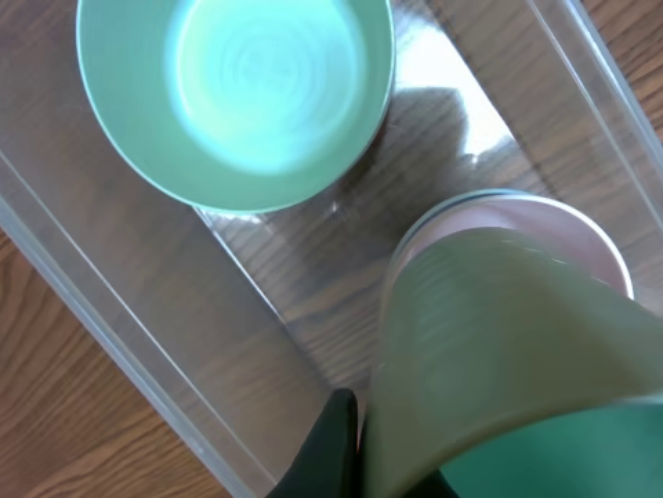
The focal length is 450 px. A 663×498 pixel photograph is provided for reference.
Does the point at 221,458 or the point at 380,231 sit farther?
the point at 380,231

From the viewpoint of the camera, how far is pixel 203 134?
0.219 meters

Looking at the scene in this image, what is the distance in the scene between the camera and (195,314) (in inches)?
10.61

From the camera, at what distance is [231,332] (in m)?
0.269

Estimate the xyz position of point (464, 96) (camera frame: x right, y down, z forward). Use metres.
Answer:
(0.066, -0.076, 0.218)

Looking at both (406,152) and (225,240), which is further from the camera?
(225,240)

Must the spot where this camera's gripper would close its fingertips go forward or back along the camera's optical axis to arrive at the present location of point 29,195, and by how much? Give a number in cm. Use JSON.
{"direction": "forward", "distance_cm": 7.2}

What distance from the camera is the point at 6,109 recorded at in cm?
25.9

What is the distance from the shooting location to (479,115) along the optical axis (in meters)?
0.218

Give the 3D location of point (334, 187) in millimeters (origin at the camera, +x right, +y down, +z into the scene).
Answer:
(2, -33, 239)

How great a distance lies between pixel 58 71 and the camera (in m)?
0.249

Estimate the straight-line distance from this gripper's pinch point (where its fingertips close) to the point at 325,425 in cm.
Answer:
2.1

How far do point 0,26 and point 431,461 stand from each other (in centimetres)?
30.2

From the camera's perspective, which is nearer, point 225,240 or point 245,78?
point 245,78

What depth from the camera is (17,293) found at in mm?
286

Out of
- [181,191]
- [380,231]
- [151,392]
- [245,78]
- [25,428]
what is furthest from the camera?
[25,428]

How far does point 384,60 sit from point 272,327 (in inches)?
6.20

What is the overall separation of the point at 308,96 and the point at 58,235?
0.118 m

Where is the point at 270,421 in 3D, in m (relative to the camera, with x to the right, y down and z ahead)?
(-0.037, 0.106, 0.279)

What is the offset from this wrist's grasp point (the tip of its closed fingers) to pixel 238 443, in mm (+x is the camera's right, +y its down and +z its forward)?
(-44, 43, 85)

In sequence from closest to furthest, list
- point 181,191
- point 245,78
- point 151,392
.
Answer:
point 151,392 < point 181,191 < point 245,78

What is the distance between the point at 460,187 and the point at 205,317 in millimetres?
163

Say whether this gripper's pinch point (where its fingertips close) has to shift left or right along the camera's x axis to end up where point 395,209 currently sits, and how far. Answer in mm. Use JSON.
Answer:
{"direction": "right", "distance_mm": 27}

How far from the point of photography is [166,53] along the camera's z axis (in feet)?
0.687

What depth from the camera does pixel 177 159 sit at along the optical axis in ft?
0.657

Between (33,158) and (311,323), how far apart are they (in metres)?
0.180

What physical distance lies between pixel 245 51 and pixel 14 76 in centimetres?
13.6
